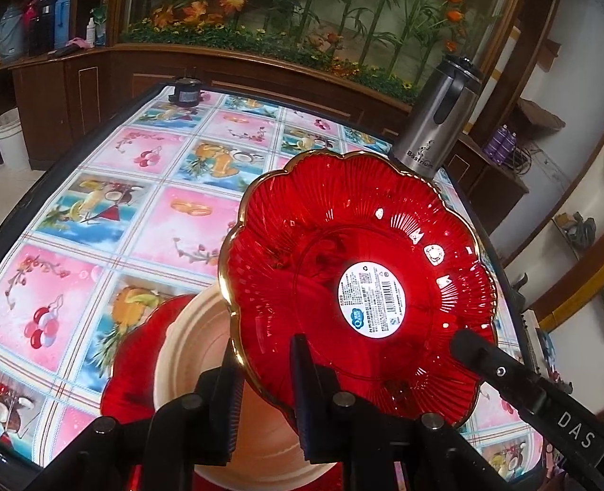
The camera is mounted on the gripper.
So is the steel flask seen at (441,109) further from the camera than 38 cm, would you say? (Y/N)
Y.

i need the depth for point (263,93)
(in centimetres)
124.0 cm.

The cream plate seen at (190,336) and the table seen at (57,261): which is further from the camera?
The table.

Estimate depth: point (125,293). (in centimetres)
24.7 cm.

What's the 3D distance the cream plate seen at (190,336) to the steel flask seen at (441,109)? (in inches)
22.7 in.

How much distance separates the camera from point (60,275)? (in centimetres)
22.9 cm.

